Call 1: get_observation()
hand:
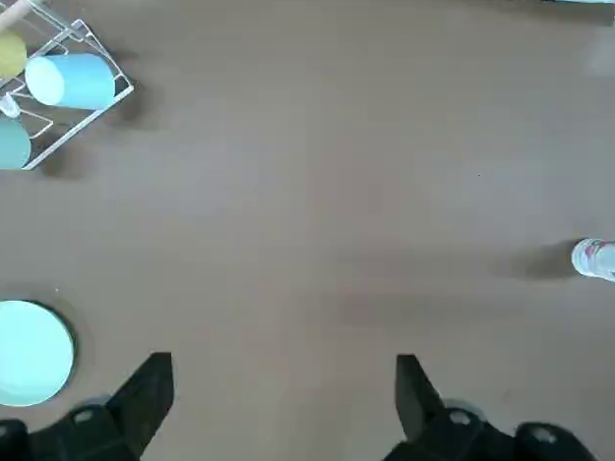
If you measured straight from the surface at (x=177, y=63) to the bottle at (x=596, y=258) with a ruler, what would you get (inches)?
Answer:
approx 30 in
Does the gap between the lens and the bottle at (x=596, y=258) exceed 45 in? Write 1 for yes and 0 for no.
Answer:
0
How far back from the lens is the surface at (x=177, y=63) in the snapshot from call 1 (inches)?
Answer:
25 in, roughly.
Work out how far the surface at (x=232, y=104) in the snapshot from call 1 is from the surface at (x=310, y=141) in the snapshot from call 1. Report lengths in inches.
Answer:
I'd say 6 in.
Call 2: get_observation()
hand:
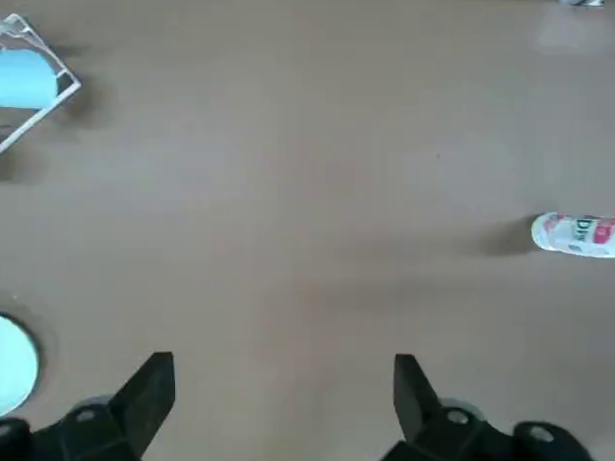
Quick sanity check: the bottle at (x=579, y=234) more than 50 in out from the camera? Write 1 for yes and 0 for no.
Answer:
0
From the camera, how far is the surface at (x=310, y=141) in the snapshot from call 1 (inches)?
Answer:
About 25 in.
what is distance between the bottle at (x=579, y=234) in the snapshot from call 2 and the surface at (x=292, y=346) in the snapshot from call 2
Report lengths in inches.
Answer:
Roughly 19 in.
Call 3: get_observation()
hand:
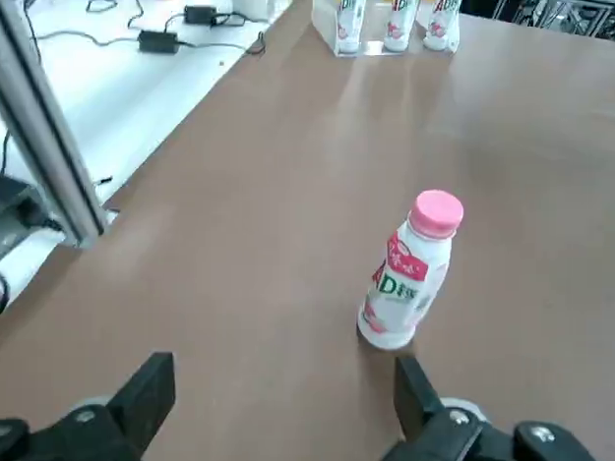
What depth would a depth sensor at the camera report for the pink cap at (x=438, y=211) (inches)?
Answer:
That's 12 in.
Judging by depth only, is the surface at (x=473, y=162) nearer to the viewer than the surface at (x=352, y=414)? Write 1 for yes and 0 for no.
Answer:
0
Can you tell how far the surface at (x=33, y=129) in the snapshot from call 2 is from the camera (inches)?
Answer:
I'd estimate 24 in.
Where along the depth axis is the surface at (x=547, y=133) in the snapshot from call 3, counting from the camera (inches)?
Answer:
Looks like 31 in.
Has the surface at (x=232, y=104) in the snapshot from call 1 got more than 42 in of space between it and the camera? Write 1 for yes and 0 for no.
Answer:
0
